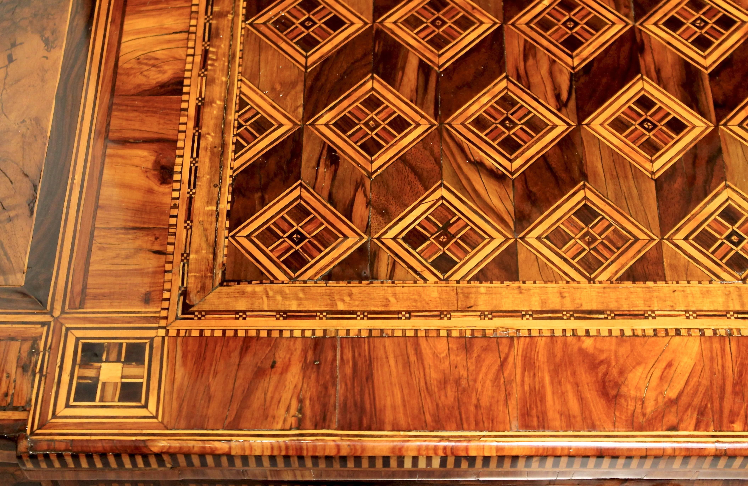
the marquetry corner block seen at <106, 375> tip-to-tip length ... 3.2 in
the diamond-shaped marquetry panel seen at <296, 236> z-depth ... 22.3 in
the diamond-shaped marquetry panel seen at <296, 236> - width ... 3.1 in
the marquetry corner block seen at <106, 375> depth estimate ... 21.0 in
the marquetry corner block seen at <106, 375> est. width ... 2.2 in
